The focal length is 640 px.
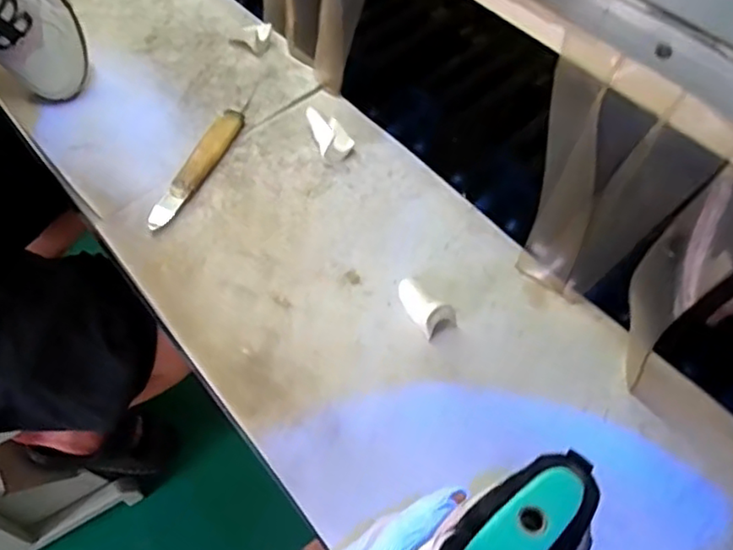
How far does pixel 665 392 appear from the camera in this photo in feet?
1.694

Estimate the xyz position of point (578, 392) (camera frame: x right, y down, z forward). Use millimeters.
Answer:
(169, 94, 528)

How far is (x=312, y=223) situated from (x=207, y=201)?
0.108 m

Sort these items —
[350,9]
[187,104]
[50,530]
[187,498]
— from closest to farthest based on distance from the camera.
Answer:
1. [350,9]
2. [187,104]
3. [50,530]
4. [187,498]

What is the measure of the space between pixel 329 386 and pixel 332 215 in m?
0.179

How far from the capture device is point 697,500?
1.578 ft

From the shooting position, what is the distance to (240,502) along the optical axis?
4.005 ft

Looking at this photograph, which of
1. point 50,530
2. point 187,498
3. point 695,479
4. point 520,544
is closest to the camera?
point 520,544

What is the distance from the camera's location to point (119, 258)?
0.588 metres

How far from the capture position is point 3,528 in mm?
1003

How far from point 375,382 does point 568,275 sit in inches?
7.75

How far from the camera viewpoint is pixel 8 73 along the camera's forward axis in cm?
66.9

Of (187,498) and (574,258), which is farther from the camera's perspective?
(187,498)

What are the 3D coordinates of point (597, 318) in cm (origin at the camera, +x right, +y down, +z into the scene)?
(19.3, 3.6, 55.6)

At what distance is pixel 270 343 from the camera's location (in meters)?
0.543

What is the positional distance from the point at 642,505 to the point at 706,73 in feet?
0.976

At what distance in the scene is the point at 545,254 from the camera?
1.989 feet

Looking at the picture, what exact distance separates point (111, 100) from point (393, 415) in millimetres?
484

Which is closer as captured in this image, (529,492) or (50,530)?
(529,492)

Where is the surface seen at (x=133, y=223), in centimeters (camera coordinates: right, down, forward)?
(-22.5, -5.0, 59.7)

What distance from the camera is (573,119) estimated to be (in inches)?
18.46

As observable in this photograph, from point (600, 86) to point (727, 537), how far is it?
32.2 centimetres

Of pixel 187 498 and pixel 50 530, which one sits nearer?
pixel 50 530
